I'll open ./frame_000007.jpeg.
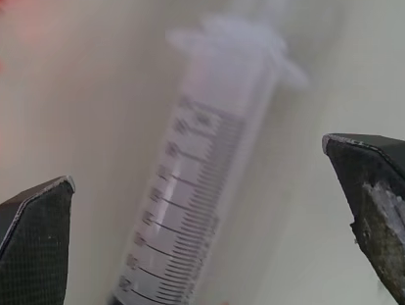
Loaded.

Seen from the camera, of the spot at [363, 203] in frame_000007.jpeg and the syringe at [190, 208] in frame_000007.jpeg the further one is the syringe at [190, 208] in frame_000007.jpeg.
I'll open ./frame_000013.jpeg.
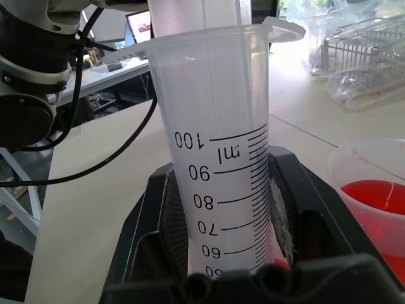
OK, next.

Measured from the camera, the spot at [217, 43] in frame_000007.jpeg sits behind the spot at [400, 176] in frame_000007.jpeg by 0.064 metres.
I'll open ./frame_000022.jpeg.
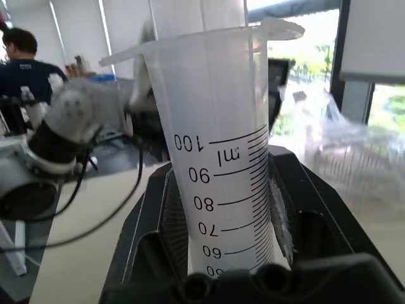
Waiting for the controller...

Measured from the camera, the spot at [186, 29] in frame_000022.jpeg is 0.066 metres away.
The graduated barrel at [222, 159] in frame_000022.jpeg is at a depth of 0.070 metres.
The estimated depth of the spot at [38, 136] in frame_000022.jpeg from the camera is 0.286 metres.
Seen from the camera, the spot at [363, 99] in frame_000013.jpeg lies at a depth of 0.395 metres.
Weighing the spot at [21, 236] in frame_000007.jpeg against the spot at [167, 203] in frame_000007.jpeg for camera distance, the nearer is the spot at [21, 236] in frame_000007.jpeg.
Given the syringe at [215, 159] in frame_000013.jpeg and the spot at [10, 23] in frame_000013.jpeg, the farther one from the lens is the spot at [10, 23] in frame_000013.jpeg.
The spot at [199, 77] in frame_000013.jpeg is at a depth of 0.064 metres.
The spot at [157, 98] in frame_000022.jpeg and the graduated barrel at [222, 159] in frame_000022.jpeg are 0.026 metres apart.
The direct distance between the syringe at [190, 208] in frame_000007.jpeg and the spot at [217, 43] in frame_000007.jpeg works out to 0.059 metres.
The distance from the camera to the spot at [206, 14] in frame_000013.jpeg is 0.065 metres.
